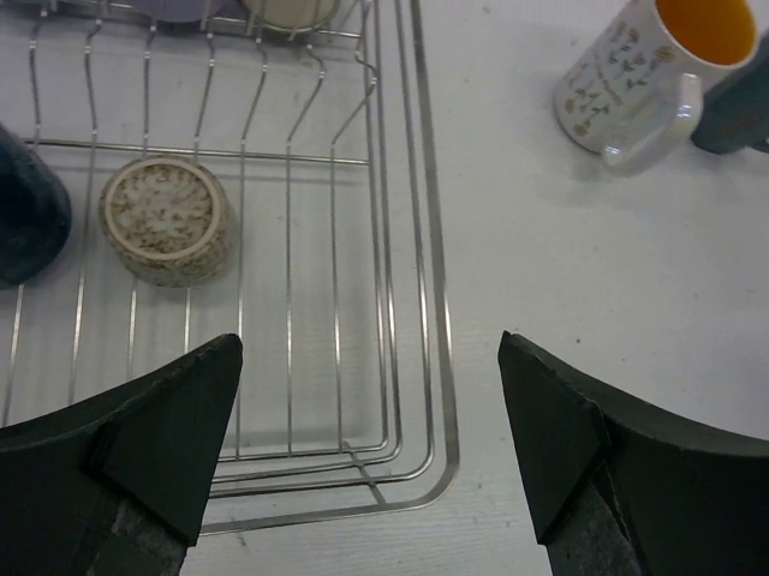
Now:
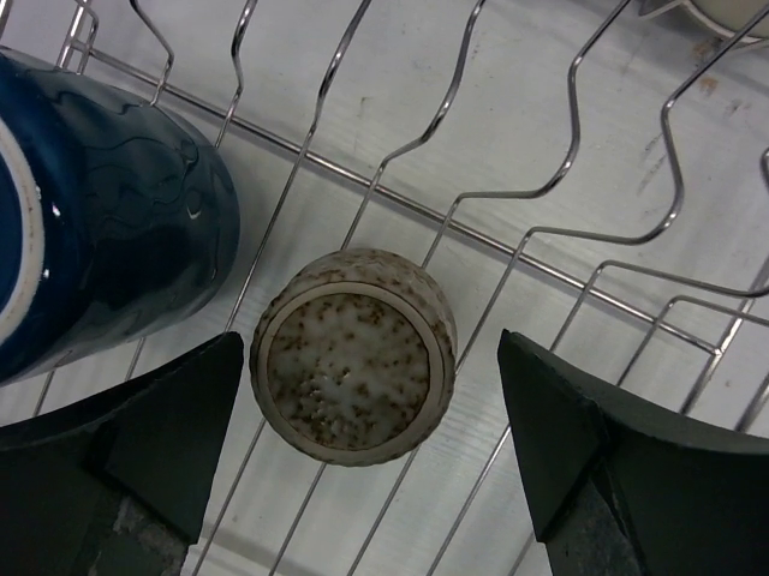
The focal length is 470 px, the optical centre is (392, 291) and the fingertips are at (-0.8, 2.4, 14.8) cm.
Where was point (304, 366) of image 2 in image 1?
[137, 218]
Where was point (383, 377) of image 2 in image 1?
[185, 206]
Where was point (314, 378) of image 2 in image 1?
[145, 223]
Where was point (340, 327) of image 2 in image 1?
[148, 189]
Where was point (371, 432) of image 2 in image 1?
[192, 237]
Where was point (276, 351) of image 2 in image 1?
[116, 213]
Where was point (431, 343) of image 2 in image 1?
[202, 175]
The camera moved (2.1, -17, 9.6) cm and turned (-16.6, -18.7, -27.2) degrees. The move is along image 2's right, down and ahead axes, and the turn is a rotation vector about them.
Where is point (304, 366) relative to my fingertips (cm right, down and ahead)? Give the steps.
In image 1: (137, 218)
Lens distortion: small
Without the rotation = (137, 218) rotated by (16.6, 18.7, 27.2) degrees = (381, 8)
Disparity in y = 8 - 366 = -358 px
Pixels from centre = 8 - 291 = -283 px
Depth = (focal length * move down - pixels from centre * move ahead) / disparity = (470 * (-17) - (-283) * 9.6) / (-358) = (-7990 - (-2716.8)) / (-358) = -5273.2 / (-358) = 14.7 cm
Right of the camera = (x - centre x) * depth / focal length = (304 - 392) * 14.7 / 470 = -2.8 cm
Down from the camera = (y - centre y) * depth / focal length = (366 - 291) * 14.7 / 470 = 2.3 cm
Offset = (right, down, depth) - fingertips = (-2.8, 2.3, 14.7) - (-0.8, 2.4, 14.8) = (-2.0, -0.1, -0.1) cm
Between the fingers? yes
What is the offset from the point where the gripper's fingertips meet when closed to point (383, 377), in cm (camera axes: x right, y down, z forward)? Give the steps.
In image 1: (185, 206)
Lens distortion: small
Without the rotation = (185, 206) rotated by (16.6, 18.7, 27.2) degrees = (428, 12)
Disparity in y = 12 - 377 = -365 px
Pixels from centre = 12 - 291 = -279 px
Depth = (focal length * move down - pixels from centre * move ahead) / disparity = (470 * (-17) - (-279) * 9.6) / (-365) = (-7990 - (-2678.4)) / (-365) = -5311.6 / (-365) = 14.6 cm
Right of the camera = (x - centre x) * depth / focal length = (383 - 392) * 14.6 / 470 = -0.3 cm
Down from the camera = (y - centre y) * depth / focal length = (377 - 291) * 14.6 / 470 = 2.7 cm
Offset = (right, down, depth) - fingertips = (-0.3, 2.7, 14.6) - (-0.8, 2.4, 14.8) = (0.5, 0.3, -0.2) cm
Between the fingers? yes
